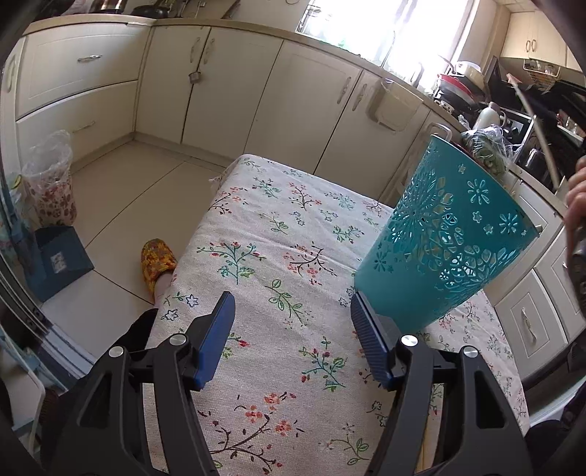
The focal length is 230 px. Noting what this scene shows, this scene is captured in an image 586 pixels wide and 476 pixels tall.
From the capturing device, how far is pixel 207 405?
0.095m

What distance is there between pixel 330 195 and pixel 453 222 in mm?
232

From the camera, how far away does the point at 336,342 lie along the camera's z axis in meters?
0.161

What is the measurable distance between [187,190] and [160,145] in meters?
0.460

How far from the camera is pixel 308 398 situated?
0.120 meters

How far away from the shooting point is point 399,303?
16.8cm

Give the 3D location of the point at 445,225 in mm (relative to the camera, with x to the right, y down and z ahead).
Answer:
(103, -9, 126)

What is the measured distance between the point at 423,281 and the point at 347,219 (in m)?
0.172

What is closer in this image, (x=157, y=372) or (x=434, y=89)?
(x=157, y=372)

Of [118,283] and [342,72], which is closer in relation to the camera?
[118,283]

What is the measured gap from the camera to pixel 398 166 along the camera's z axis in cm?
98.8

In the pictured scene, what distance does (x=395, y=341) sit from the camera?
7.8 centimetres

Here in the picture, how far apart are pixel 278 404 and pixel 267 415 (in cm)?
1.0

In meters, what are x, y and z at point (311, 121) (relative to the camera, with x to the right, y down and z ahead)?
(0.092, -0.526, 0.925)

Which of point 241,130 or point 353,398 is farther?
point 241,130

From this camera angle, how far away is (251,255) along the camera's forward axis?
0.638 feet

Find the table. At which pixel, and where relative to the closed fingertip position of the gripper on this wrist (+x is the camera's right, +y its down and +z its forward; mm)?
[256, 227], offset (-35, -45, 93)

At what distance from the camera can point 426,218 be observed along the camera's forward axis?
13.9 centimetres
